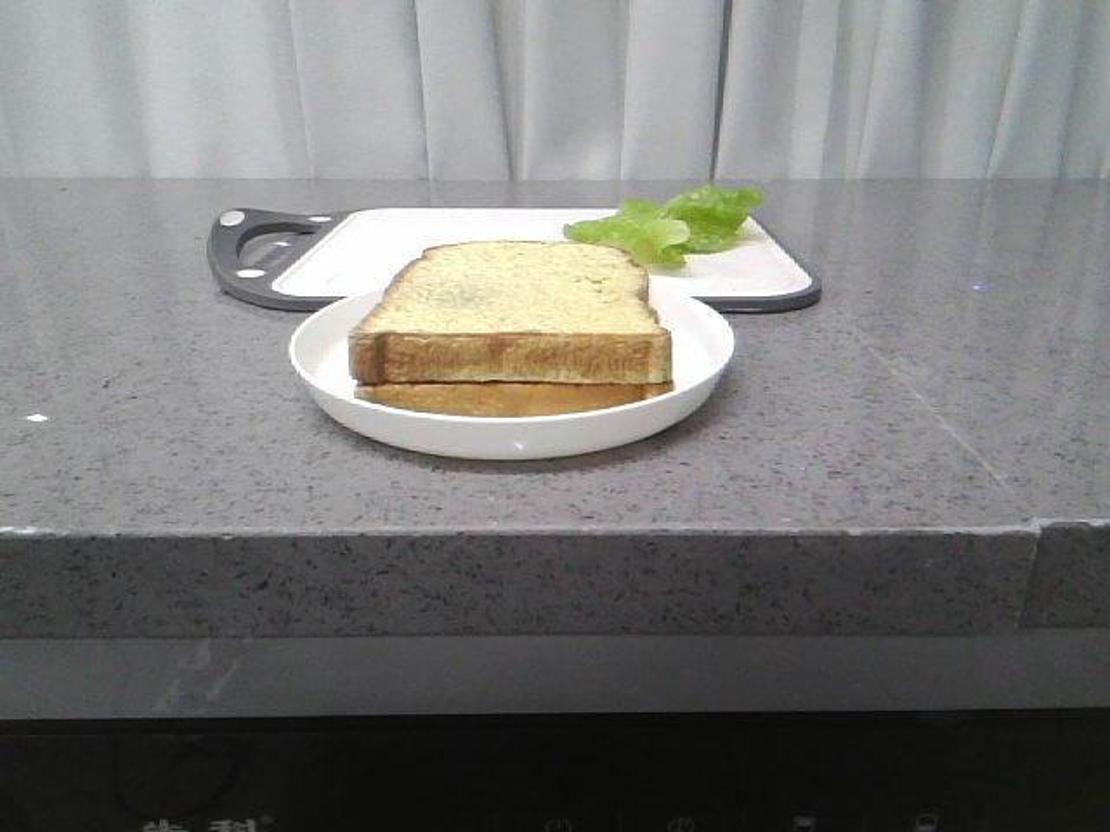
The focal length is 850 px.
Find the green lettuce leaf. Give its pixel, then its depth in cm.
(705, 217), 54.7 cm
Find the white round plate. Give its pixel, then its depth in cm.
(319, 335), 37.7 cm
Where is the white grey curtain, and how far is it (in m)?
(92, 91), 0.819 m
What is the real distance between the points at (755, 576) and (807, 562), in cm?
1.6
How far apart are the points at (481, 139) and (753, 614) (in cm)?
66.0
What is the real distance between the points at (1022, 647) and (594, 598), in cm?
16.0
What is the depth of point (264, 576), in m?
0.264
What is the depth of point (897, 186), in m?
0.848
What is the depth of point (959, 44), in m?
0.842
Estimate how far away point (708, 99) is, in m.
0.817
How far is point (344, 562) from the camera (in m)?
0.262
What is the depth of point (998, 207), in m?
0.850
